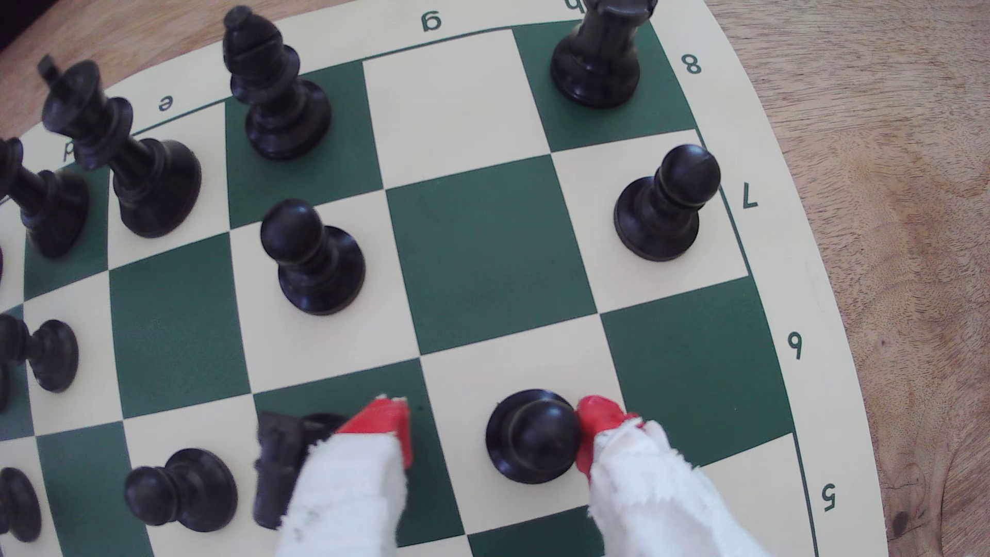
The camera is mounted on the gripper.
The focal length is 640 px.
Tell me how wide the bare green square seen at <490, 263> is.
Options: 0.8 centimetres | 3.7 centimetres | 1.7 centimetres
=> 3.7 centimetres
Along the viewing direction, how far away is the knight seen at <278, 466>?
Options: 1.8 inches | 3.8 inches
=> 3.8 inches
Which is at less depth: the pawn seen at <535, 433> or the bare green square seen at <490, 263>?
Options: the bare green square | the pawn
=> the pawn
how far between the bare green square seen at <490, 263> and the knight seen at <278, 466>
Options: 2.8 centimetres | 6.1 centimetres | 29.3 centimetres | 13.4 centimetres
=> 6.1 centimetres
